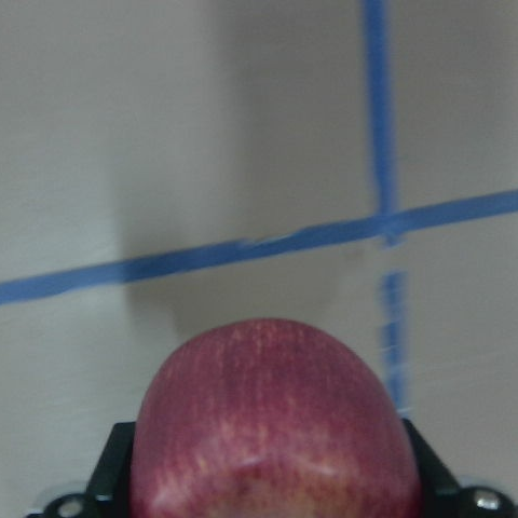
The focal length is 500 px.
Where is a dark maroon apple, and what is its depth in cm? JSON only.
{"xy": [267, 421], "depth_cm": 11.6}
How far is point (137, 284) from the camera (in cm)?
21.7
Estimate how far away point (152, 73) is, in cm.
19.9
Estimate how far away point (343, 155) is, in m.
0.214
